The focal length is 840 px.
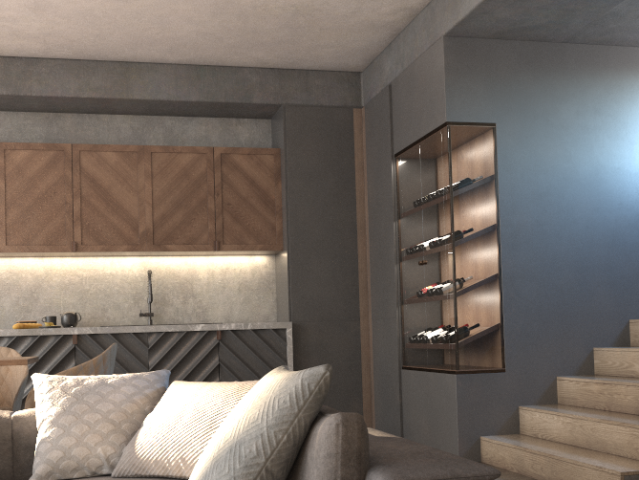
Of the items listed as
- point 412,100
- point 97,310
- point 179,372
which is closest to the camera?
point 412,100

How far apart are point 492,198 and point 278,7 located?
6.32ft

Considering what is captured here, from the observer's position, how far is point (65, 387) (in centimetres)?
302

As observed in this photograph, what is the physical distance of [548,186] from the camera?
5.68m

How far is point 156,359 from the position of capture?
6492mm

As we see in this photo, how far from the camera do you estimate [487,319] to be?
5.46 meters

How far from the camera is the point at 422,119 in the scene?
19.5 ft

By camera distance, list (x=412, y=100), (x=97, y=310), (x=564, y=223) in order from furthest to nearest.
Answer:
1. (x=97, y=310)
2. (x=412, y=100)
3. (x=564, y=223)

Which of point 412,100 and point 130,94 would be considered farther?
point 130,94

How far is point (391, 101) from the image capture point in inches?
258

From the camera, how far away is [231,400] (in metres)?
2.82

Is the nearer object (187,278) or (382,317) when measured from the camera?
(382,317)

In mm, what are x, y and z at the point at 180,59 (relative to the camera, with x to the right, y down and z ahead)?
(-1110, -1424, 6799)

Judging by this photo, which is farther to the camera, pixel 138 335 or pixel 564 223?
pixel 138 335

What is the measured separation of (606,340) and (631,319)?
0.23 m

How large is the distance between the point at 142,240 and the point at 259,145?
55.3 inches

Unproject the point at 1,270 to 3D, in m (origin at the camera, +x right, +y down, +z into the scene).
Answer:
(-2.59, 0.25, 6.82)

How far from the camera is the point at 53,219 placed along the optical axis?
664 centimetres

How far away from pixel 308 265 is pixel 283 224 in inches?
16.6

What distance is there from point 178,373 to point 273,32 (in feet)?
8.79

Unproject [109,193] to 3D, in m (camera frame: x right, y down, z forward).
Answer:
(-1.69, -0.37, 6.77)

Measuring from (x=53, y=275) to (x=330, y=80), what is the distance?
283cm

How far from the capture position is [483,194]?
555 cm
